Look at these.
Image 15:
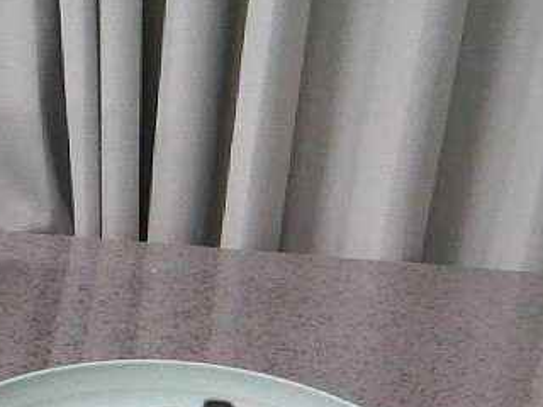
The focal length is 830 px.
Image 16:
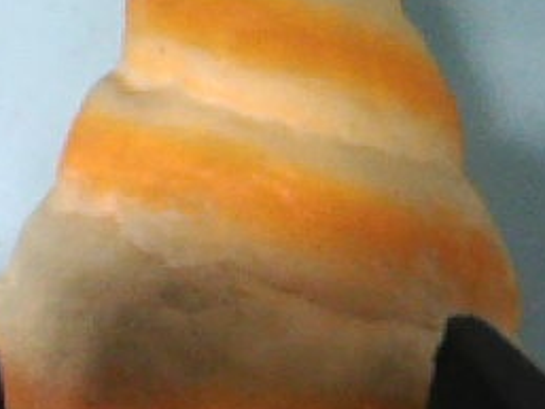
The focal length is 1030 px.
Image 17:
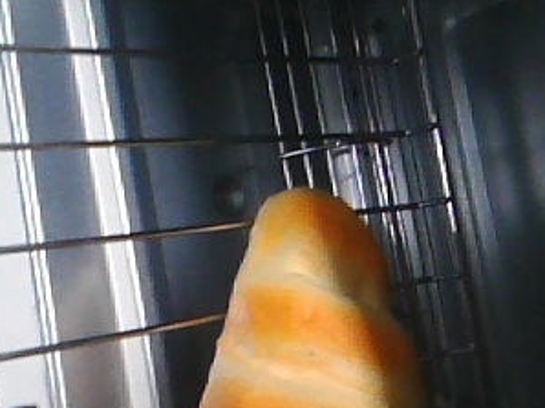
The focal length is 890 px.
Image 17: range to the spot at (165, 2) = 29.3cm
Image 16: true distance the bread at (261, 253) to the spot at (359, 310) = 1.4cm
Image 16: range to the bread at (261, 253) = 12.8cm
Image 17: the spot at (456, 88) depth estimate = 36.9cm
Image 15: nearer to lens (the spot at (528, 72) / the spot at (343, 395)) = the spot at (343, 395)
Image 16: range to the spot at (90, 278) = 12.7cm
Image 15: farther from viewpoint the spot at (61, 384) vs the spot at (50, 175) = the spot at (50, 175)
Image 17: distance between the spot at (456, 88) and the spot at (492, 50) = 2.1cm
